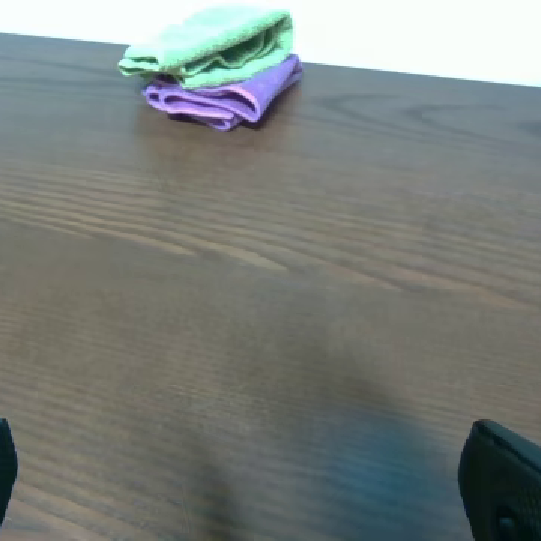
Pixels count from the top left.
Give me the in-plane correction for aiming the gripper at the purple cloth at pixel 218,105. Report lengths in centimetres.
left 1.4 centimetres, then up 1.3 centimetres
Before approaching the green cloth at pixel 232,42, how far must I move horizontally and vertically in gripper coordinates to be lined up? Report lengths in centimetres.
left 0.2 centimetres, then up 6.4 centimetres
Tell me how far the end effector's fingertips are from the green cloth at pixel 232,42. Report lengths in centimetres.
42.0 centimetres
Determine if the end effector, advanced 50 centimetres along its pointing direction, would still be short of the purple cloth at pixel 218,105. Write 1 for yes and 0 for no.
0
